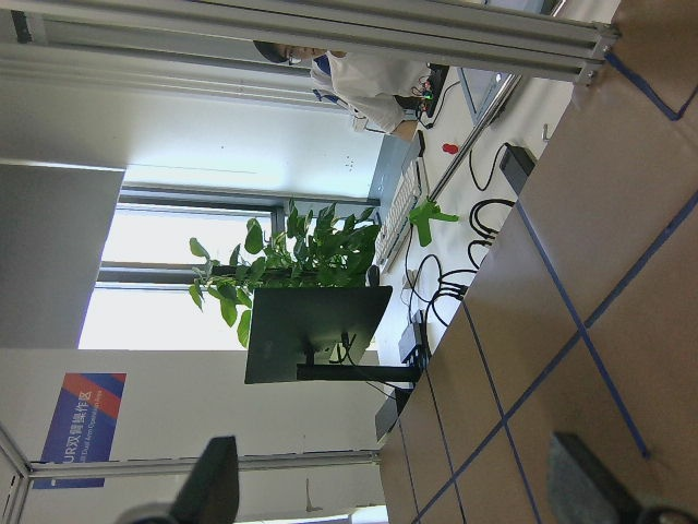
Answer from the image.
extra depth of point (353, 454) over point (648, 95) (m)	0.9
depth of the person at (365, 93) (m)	1.7
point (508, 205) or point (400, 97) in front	point (508, 205)
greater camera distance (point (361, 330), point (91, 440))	point (91, 440)
